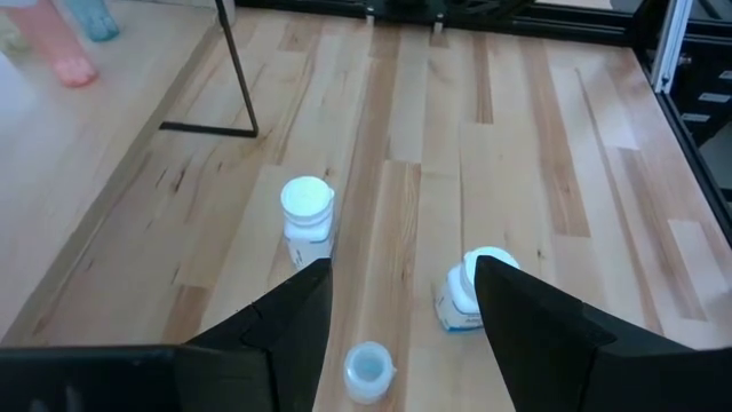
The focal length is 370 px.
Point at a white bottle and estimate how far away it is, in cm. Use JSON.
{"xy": [305, 196], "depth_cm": 28.5}
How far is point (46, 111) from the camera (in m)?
0.236
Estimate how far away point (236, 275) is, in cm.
33.5
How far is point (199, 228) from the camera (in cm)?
36.1
